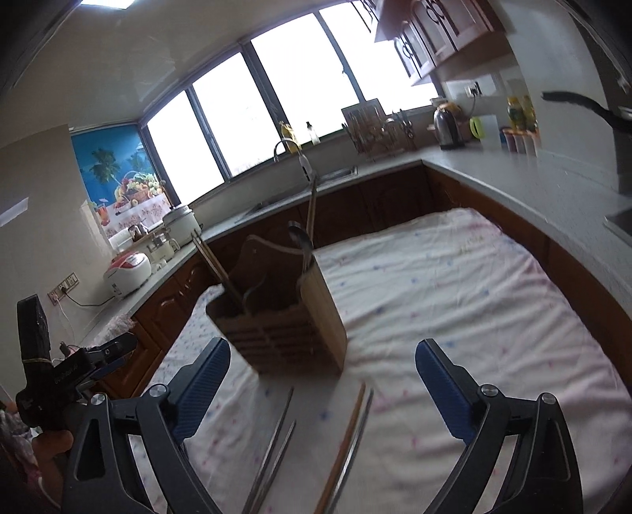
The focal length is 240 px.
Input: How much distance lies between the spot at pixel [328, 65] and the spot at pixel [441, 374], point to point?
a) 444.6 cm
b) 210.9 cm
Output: b) 210.9 cm
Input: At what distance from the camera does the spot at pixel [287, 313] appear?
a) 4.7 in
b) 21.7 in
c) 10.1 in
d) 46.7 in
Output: c) 10.1 in
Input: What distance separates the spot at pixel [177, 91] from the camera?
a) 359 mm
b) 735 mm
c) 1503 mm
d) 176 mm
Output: c) 1503 mm
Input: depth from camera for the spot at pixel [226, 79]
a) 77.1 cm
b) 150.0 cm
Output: b) 150.0 cm
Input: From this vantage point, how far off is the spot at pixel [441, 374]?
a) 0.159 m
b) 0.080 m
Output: b) 0.080 m
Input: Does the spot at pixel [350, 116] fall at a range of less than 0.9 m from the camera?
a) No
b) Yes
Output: a) No
